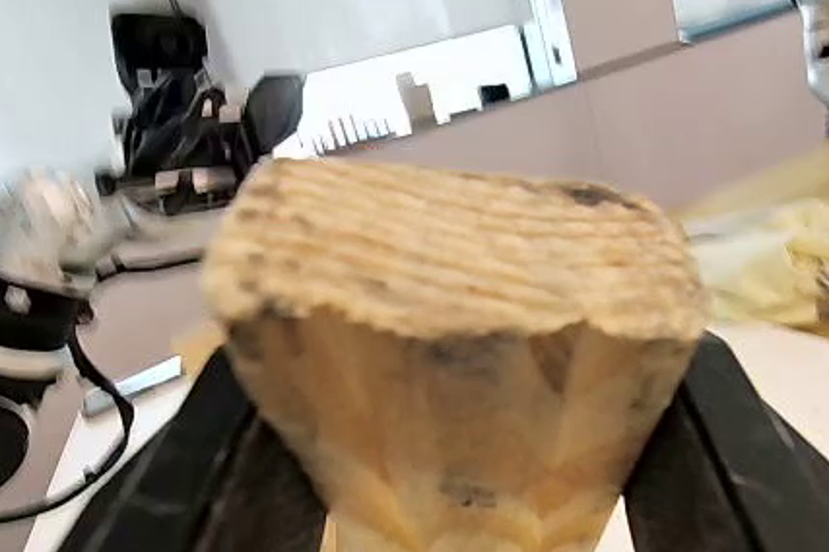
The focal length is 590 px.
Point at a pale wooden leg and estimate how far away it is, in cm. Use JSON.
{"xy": [453, 389], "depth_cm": 5.9}
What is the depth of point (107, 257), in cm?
35.1
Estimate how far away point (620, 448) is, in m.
0.068
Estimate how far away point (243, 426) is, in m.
0.061
